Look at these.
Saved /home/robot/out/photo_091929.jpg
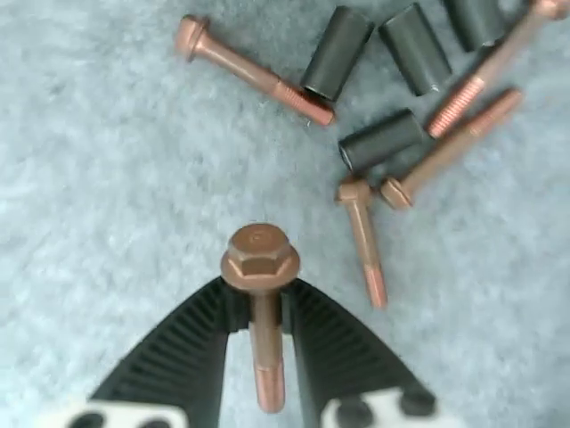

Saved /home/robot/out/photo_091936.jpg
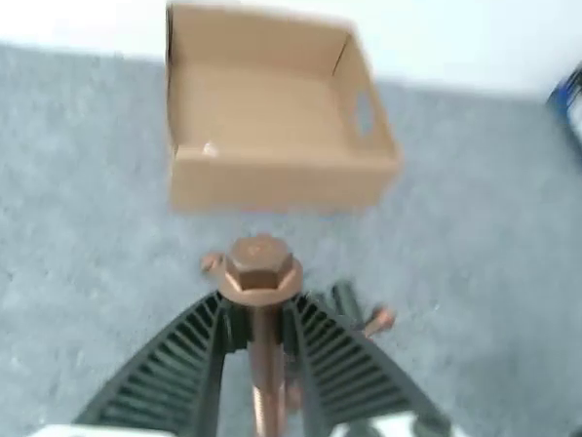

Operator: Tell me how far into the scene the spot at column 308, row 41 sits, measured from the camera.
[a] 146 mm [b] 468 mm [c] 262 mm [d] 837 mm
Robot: b
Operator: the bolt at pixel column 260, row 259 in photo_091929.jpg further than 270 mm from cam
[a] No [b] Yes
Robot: a
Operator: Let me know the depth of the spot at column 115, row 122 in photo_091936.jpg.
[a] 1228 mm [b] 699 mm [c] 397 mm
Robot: c
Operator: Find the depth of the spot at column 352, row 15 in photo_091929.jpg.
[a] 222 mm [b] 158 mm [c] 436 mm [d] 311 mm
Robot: b
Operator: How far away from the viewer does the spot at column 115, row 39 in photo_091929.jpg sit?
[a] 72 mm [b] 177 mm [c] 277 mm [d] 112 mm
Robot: b
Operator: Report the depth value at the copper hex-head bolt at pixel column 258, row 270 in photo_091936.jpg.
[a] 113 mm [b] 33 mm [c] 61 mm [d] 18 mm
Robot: a
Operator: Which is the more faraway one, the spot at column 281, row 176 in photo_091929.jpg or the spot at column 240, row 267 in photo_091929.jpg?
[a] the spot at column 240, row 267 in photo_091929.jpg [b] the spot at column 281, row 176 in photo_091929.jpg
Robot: b
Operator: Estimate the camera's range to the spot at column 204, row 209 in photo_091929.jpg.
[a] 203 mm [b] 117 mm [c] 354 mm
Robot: a
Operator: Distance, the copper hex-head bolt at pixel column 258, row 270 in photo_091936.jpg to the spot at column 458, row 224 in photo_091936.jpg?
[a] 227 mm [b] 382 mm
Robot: b
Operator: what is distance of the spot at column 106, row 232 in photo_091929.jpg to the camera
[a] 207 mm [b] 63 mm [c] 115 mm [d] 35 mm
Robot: a
